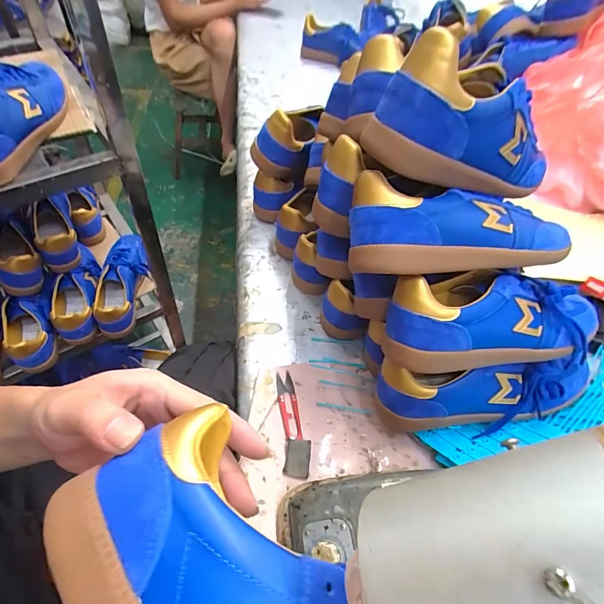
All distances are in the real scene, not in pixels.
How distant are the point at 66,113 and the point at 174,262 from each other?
1.015 m

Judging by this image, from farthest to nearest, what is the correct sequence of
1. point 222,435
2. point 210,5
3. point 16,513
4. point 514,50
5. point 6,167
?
point 210,5, point 514,50, point 6,167, point 16,513, point 222,435

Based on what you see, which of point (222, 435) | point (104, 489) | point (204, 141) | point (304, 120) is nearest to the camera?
point (104, 489)

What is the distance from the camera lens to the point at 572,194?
0.782 m

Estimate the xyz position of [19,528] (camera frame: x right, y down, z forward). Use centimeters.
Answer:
(-30.2, 24.2, 34.5)

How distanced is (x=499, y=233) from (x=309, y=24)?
1.063 metres

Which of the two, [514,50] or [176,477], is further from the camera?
[514,50]

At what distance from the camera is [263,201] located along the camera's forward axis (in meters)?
0.682

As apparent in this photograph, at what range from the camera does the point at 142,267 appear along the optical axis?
2.613 ft

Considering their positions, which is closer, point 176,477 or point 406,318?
point 176,477

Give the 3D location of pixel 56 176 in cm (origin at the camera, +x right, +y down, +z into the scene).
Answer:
(-34.0, -17.2, 49.3)

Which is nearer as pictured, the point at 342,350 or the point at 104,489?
the point at 104,489

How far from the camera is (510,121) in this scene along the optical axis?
0.355 m

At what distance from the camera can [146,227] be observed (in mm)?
656

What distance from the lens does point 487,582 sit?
87 mm

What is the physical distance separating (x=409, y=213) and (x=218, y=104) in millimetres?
1535

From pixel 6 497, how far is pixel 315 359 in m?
0.403

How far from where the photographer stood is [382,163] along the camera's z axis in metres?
0.340

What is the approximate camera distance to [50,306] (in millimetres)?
709

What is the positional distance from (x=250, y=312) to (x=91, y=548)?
1.475 feet

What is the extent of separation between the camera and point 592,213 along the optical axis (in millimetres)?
762

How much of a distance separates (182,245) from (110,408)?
1.594m

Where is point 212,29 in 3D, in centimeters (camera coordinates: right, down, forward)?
(-34.4, -100.0, 143.7)
